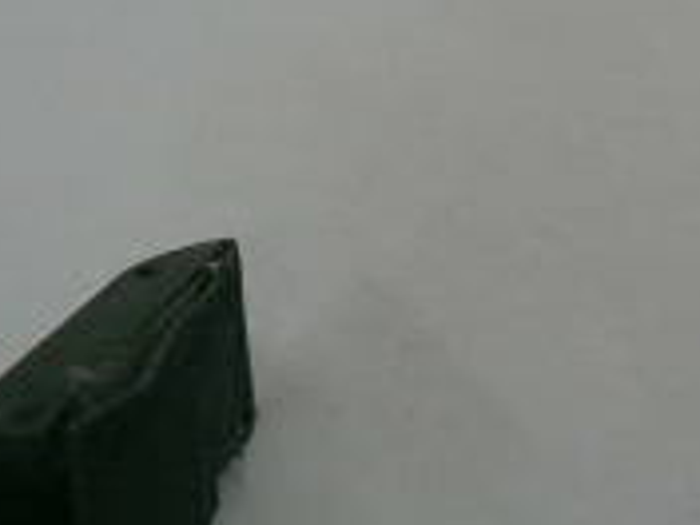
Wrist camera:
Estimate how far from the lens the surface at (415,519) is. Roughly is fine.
~10 centimeters.
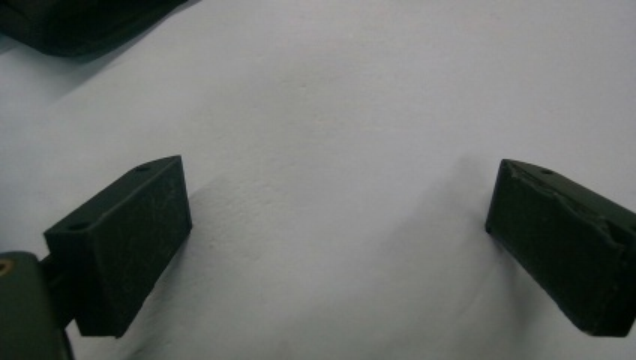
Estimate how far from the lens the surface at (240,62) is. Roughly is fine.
~12 centimeters.
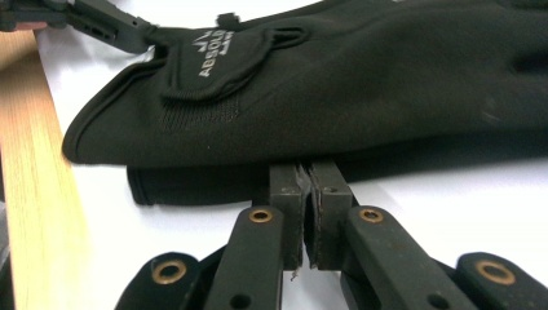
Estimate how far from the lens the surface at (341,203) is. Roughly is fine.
~8 centimeters.
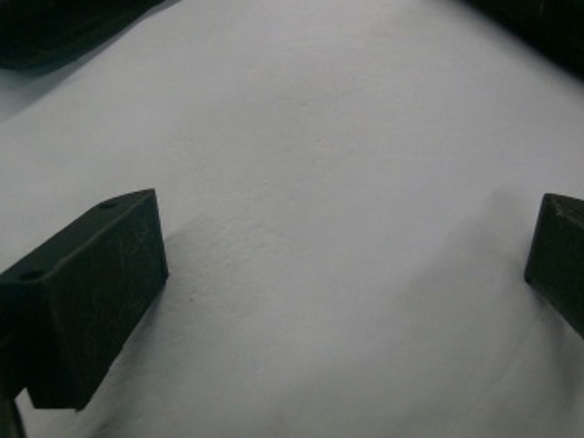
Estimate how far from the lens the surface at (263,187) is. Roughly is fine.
~11 centimeters.
